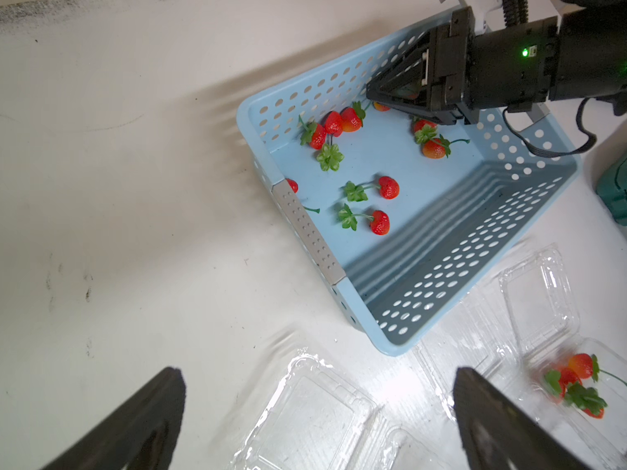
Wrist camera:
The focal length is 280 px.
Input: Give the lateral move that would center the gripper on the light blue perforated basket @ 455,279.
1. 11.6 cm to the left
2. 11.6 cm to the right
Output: 2. 11.6 cm to the right
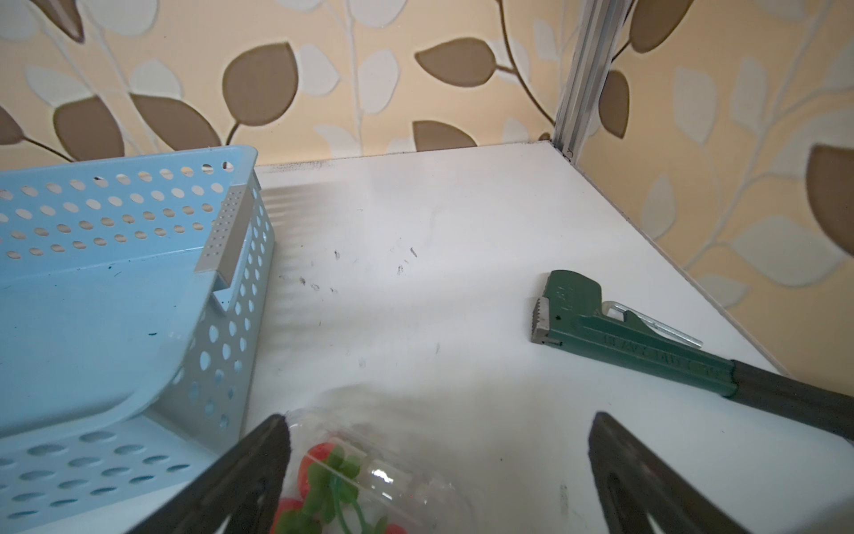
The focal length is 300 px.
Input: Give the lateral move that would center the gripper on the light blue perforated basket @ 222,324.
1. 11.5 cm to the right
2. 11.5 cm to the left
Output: 2. 11.5 cm to the left
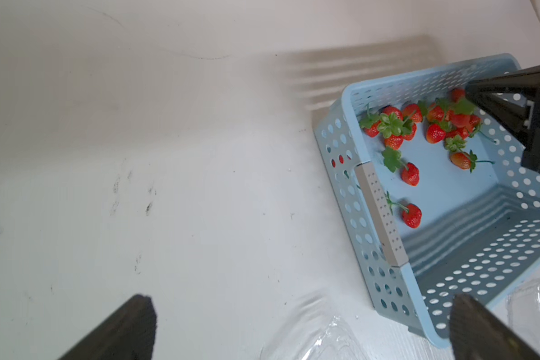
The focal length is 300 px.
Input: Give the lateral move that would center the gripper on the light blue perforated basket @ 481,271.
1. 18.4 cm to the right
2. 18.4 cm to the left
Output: 1. 18.4 cm to the right
